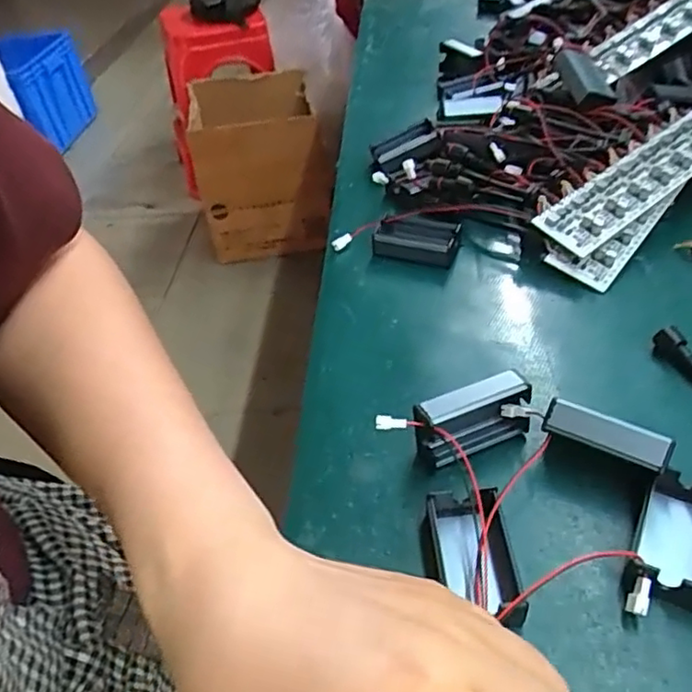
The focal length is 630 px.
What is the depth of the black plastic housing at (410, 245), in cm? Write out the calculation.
Edge pixels: (373, 232), (458, 247)
Physical size ≈ 5.7 cm
Apparent size = √((458 - 373)² + (247 - 232)²) = 86 px
Distance from the camera = focal length × physical size / apparent size = 630 × 5.7 / 86 = 41.8 cm
